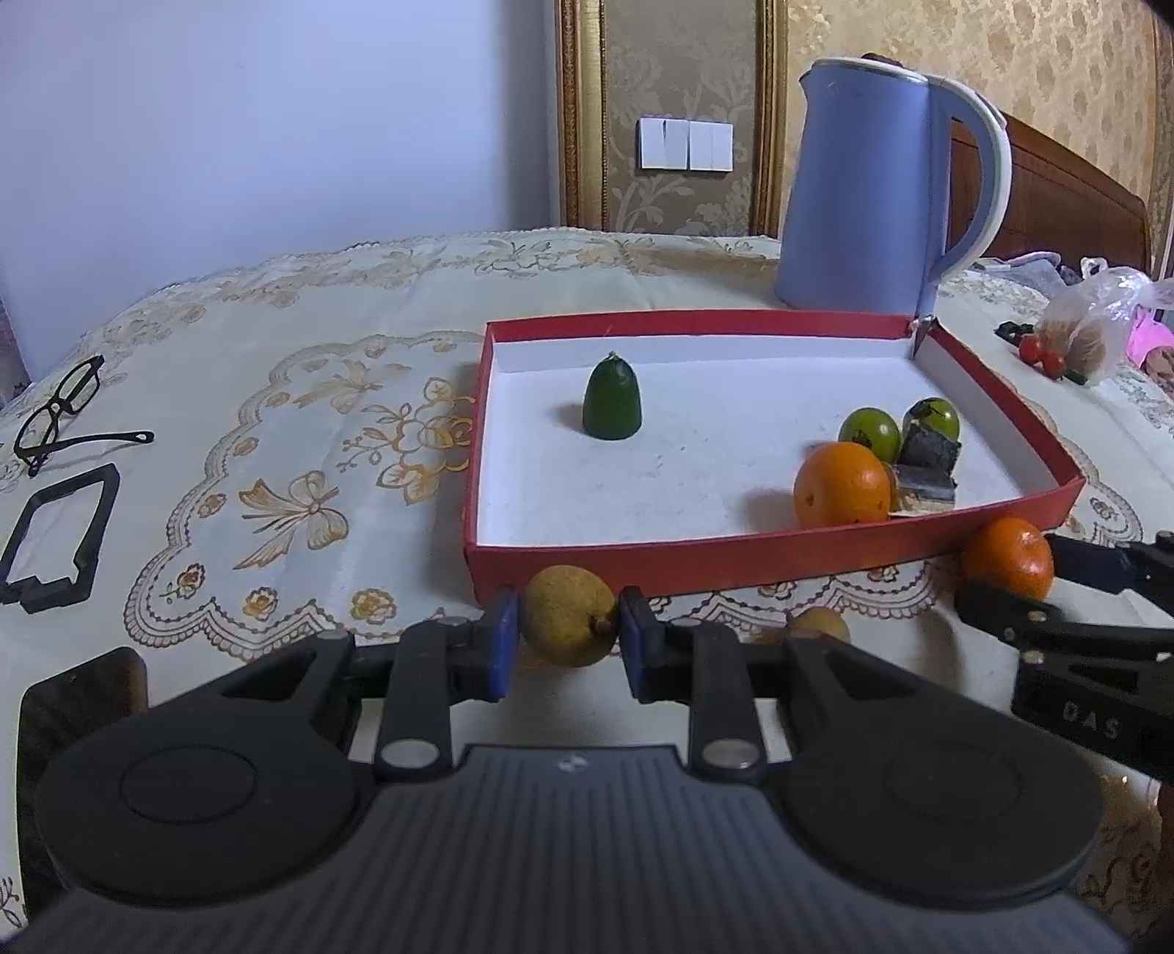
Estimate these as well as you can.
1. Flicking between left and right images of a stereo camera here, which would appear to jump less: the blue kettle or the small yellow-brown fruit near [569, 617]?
the blue kettle
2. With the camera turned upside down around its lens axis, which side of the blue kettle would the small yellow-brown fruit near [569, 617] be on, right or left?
right
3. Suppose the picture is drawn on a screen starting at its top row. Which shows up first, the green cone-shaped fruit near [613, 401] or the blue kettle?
the blue kettle
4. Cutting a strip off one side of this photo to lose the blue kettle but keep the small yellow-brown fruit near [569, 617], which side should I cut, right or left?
right
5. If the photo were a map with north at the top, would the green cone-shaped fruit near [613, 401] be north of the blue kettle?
no
